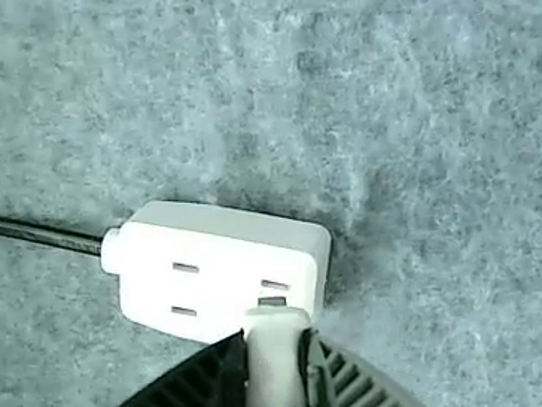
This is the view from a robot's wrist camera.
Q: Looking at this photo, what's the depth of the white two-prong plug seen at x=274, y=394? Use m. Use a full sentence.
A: The distance from the camera to the white two-prong plug seen at x=274, y=394 is 0.123 m.
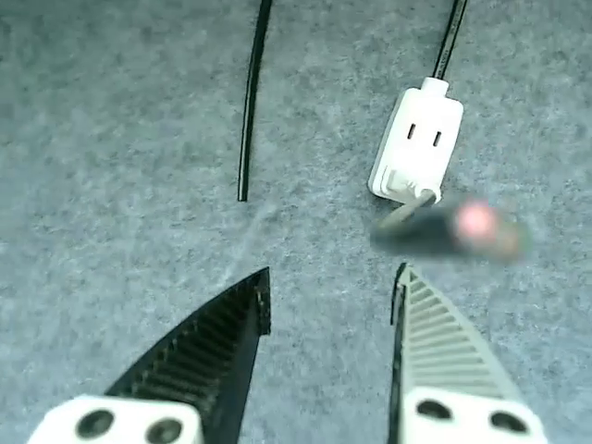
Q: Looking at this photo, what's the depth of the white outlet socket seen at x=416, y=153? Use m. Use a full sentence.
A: The distance from the camera to the white outlet socket seen at x=416, y=153 is 0.181 m.
